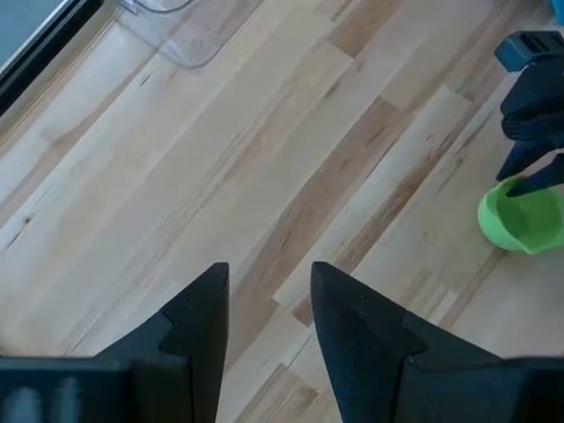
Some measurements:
You're trying to reach the green cup. Move left or right? Answer: Right
Guess how far the green cup is from the lens. Report lengths in cm. Answer: 33.4 centimetres
